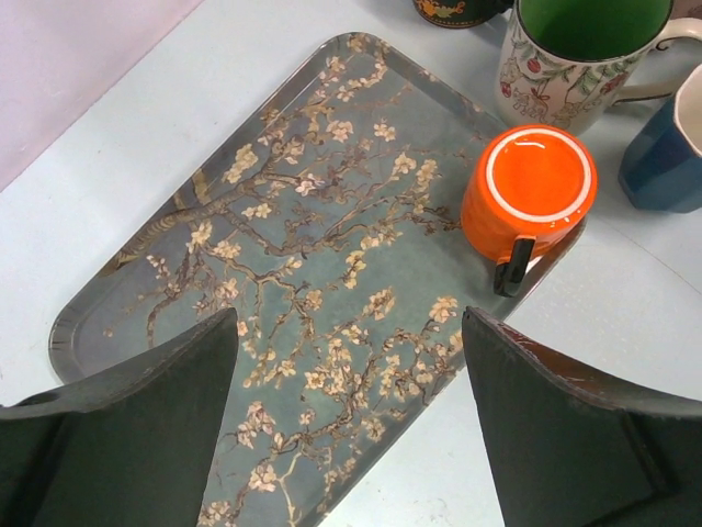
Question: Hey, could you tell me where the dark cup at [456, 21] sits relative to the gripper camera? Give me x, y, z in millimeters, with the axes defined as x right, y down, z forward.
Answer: [101, -241, 419]

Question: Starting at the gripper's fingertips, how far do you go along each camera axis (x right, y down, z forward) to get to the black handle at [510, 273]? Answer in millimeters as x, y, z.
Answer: [116, -12, 164]

